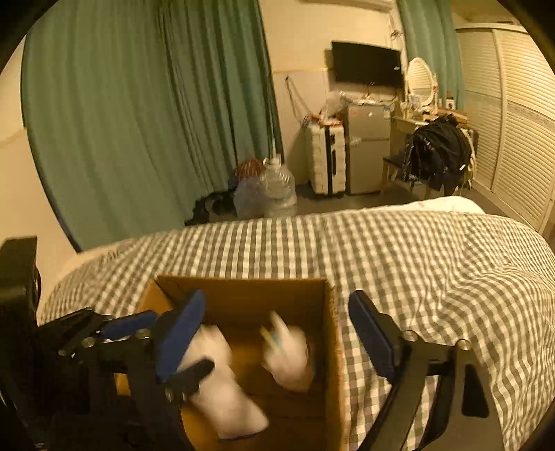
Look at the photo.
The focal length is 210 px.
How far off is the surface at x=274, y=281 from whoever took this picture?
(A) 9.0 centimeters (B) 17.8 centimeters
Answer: B
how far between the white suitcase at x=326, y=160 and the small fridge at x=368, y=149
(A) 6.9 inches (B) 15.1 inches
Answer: B
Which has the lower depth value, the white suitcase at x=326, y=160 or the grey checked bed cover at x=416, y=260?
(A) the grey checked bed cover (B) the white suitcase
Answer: A
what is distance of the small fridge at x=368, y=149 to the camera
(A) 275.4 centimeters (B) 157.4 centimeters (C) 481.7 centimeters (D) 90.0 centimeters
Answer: B
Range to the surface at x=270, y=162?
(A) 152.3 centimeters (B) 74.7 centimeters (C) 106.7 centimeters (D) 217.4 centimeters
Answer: A
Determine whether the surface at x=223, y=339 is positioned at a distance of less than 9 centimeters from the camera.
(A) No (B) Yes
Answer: A
